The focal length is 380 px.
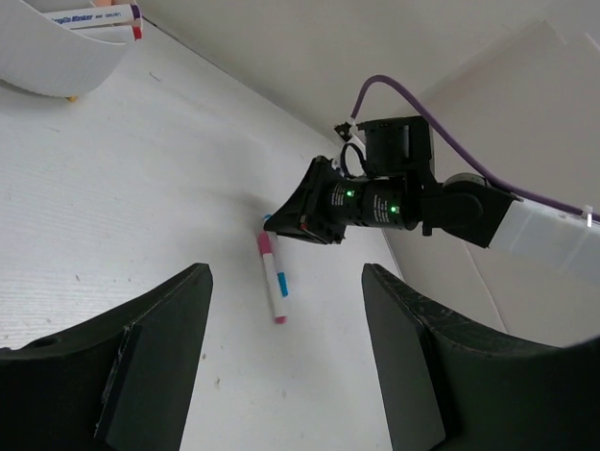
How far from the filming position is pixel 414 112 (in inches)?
37.89

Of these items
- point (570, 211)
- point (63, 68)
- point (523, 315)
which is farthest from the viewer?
point (523, 315)

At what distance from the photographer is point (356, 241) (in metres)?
0.746

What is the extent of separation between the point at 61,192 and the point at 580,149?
864 mm

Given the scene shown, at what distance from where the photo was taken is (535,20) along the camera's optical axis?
2.600 feet

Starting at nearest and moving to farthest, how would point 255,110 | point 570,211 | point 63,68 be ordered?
point 63,68 < point 570,211 < point 255,110

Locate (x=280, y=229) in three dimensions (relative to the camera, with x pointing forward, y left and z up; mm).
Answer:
(496, 25, -5)

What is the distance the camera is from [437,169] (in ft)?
3.001

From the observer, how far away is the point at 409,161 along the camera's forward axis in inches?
15.34

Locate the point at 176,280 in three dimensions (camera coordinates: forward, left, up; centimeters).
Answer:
(12.0, 4.0, -1.8)

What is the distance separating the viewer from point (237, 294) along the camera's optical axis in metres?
0.422

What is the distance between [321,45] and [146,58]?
34.1 centimetres

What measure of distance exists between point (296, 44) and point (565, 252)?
0.562 meters

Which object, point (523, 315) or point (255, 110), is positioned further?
point (523, 315)

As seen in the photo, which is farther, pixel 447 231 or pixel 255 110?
pixel 255 110

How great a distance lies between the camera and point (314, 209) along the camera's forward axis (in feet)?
1.486

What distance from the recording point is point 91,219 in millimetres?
329

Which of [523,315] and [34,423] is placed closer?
[34,423]

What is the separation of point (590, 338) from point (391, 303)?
780 millimetres

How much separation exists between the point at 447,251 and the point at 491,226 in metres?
0.534

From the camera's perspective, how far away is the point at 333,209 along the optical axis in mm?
456

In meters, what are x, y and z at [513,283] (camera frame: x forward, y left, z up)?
(0.768, -0.440, -0.119)

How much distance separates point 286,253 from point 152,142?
0.744 feet
